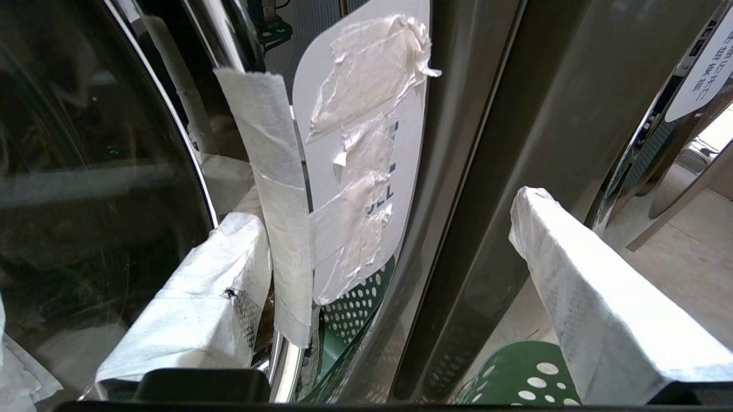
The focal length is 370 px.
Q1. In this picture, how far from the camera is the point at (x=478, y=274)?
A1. approx. 286 millimeters

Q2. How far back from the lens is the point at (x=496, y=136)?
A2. approx. 222 millimeters

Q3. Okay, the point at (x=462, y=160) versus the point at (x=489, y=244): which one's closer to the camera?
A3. the point at (x=462, y=160)

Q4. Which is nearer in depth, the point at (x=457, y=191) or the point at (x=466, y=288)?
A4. the point at (x=457, y=191)

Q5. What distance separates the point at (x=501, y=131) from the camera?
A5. approx. 219 millimeters

